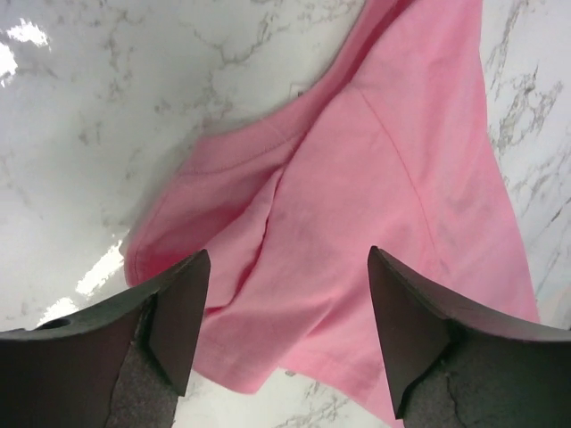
Which is closer: the surface at (x=200, y=76), the surface at (x=339, y=147)? Return JSON.
=> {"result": "surface at (x=200, y=76)"}
how far away is the surface at (x=24, y=189) from the camera in this shot
Give it in mm. Return JSON.
=> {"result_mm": 142}
does the surface at (x=302, y=372) sit closer to the lens than the surface at (x=553, y=127) does
Return JSON.
=> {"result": true}
